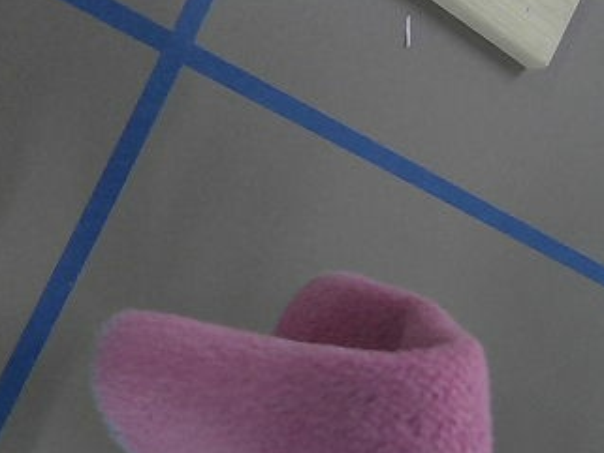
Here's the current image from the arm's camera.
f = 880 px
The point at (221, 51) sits 15 in from the camera.
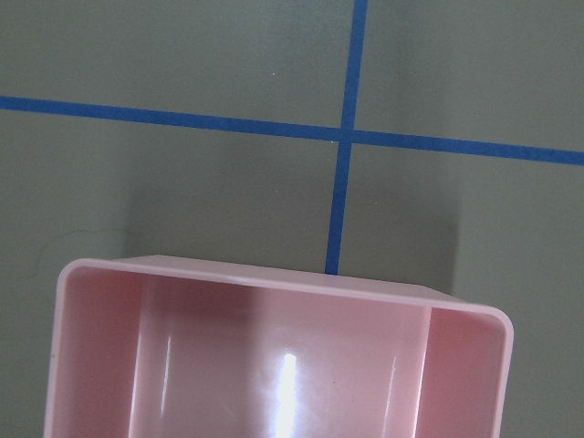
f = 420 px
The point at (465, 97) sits 13 in from the camera.
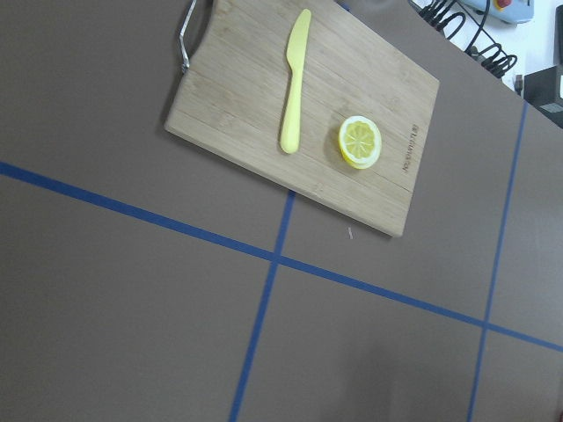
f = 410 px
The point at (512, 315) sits 27 in from the camera.
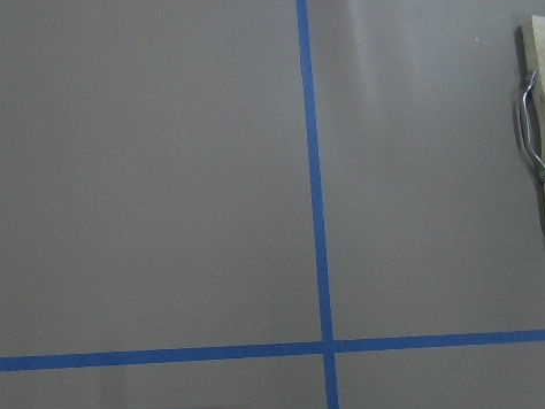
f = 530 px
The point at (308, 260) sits 18 in from the camera.
